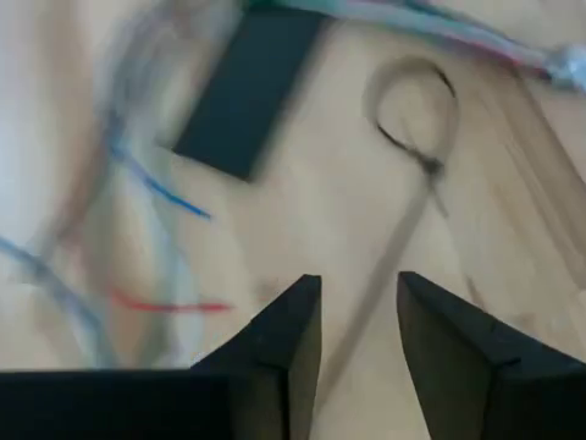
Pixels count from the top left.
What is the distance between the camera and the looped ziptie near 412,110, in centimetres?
Around 18.0 centimetres.

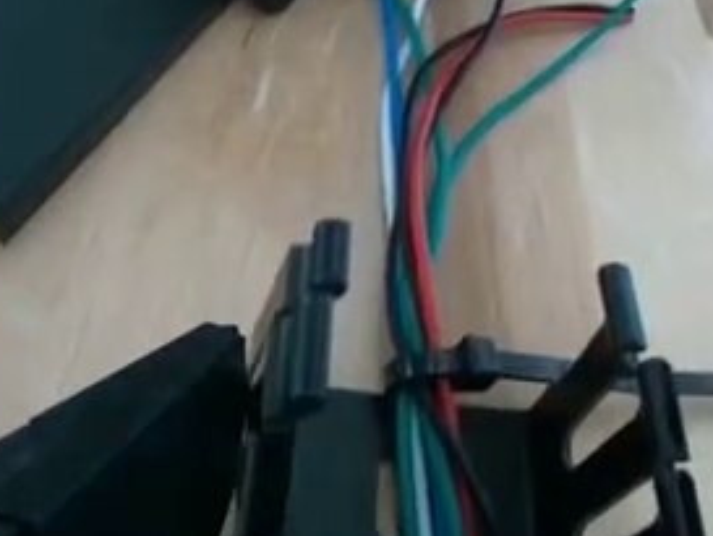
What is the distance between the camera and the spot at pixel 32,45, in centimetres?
Around 16.4 centimetres.

